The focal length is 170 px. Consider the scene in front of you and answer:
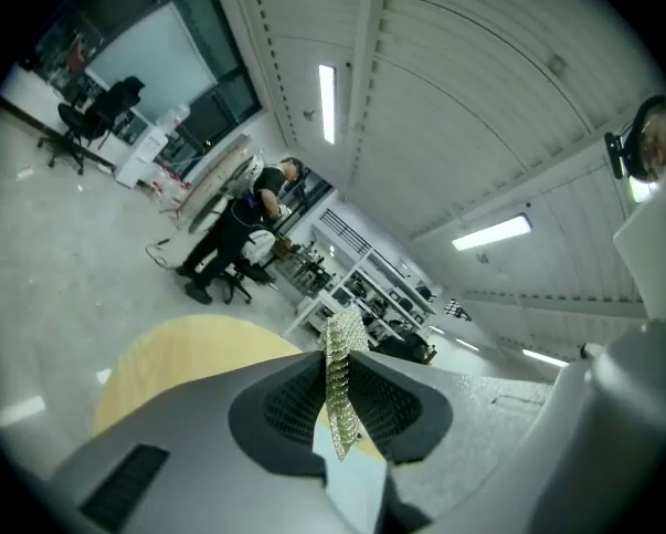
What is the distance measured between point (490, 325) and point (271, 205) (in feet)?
18.839

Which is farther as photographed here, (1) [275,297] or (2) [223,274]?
(1) [275,297]

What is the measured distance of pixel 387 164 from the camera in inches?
92.65

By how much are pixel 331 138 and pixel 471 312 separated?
4916 millimetres

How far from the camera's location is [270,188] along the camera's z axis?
4.087 feet

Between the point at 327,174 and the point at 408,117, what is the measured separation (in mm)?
2443

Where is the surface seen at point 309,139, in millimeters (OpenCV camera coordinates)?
(-531, -2816, 3194)

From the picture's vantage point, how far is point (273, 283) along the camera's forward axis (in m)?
3.481

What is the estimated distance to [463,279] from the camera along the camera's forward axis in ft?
10.501

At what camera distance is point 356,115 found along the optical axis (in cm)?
174.1

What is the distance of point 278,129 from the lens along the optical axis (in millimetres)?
3070

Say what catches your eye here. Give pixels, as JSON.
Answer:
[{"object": "cloth", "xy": [341, 393]}]

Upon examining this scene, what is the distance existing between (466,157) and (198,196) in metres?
3.963

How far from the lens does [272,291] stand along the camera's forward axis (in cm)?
310.8

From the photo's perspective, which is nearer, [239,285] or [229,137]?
[239,285]

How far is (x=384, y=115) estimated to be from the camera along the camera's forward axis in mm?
1626

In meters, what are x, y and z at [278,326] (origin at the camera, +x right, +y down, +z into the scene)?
(-0.760, 0.834, 2.221)

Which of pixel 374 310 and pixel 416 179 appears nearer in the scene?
pixel 416 179
